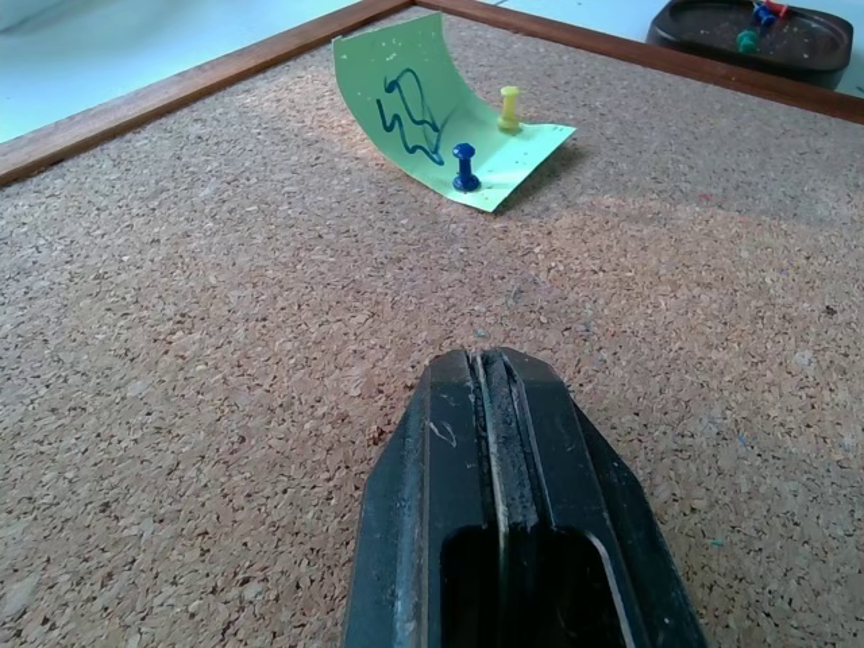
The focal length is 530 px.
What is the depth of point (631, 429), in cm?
10.4
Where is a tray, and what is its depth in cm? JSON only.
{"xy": [702, 30], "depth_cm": 25.6}
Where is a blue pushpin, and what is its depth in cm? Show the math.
Position in the image: (466, 168)
Opposite edges: (466, 143), (466, 192)
Span in pixels = 192 - 143 = 49 px
Physical span ~ 1.4 cm
Distance = focal length * physical span / span in pixels = 530 * 1.4 / 49 = 15.1 cm
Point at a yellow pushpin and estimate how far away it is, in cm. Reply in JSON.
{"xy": [509, 107], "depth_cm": 17.9}
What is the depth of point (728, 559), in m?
0.089
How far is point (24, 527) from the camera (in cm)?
8.8
